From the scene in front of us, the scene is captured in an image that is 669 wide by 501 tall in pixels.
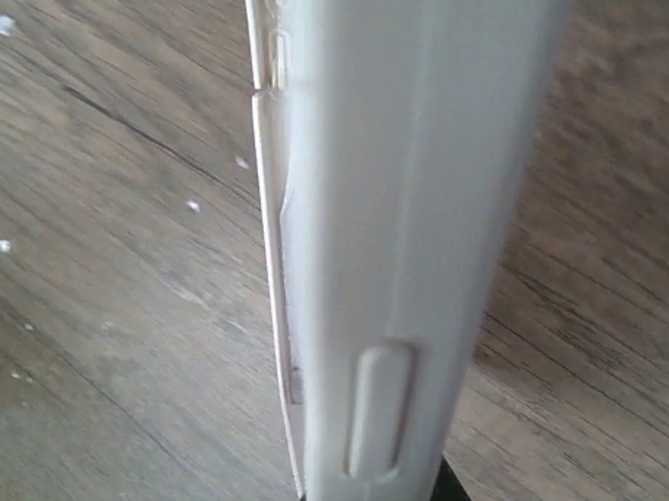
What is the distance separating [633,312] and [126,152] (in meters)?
0.167

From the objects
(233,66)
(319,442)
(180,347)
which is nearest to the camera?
(319,442)

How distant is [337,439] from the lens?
60 millimetres

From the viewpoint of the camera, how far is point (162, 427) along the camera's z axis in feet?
0.710

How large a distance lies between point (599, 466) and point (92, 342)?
0.186m

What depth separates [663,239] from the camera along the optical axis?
0.410 ft

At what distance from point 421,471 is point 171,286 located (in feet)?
0.512

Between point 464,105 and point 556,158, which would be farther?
point 556,158

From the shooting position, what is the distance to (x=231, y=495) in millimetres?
205

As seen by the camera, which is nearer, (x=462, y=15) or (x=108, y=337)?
(x=462, y=15)

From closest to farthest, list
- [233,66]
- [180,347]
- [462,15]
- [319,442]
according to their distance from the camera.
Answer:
[462,15] < [319,442] < [233,66] < [180,347]

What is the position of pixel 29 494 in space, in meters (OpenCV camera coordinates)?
(-0.141, 0.113, 0.267)

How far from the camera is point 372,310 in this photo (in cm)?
5.1

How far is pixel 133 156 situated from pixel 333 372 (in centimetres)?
16.7

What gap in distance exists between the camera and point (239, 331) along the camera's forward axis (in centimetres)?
19.0

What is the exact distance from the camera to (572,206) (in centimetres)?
13.4

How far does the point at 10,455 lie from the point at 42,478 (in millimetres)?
22

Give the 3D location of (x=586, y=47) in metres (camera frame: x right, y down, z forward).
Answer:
(0.058, -0.046, 0.127)

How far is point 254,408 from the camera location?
193mm

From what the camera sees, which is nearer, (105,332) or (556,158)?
(556,158)

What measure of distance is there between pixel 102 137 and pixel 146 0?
49 mm

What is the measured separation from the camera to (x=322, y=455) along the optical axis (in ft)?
0.201

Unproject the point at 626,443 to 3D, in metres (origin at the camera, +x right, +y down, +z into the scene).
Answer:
(0.073, 0.049, 0.135)
